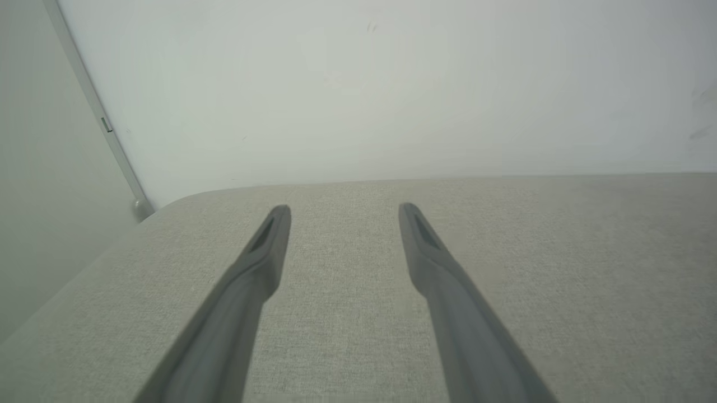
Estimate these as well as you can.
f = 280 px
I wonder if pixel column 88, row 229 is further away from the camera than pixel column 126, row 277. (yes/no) yes
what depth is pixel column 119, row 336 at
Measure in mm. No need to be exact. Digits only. 240
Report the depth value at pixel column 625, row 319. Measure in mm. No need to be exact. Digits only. 214
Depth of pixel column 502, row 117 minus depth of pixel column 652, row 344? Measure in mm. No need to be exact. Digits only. 404
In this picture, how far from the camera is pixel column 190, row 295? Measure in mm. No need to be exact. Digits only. 274
